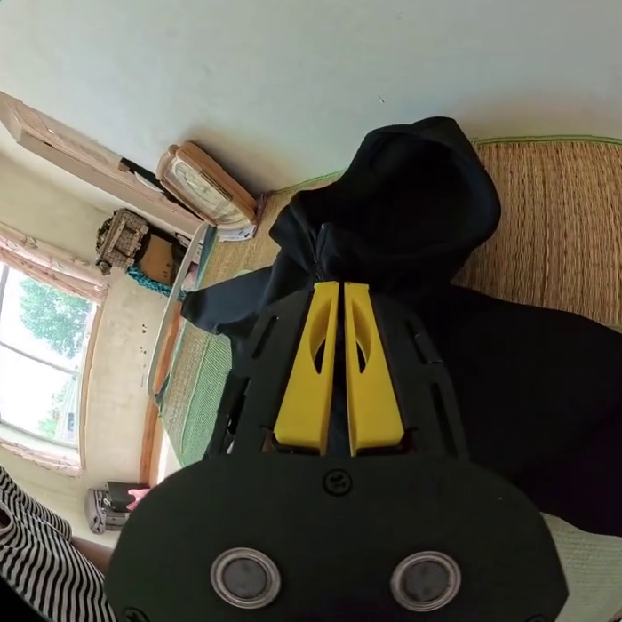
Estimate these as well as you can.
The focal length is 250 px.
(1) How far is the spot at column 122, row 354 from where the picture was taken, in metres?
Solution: 2.439 m
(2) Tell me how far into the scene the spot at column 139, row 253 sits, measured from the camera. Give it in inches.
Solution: 70.6 in
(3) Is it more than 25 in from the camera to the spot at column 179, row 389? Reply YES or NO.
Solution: YES
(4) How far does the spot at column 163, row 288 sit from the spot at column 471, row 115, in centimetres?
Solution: 249.9 cm
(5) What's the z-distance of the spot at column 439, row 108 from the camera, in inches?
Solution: 9.3 in
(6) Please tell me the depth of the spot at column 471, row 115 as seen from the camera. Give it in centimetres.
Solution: 22.1 cm
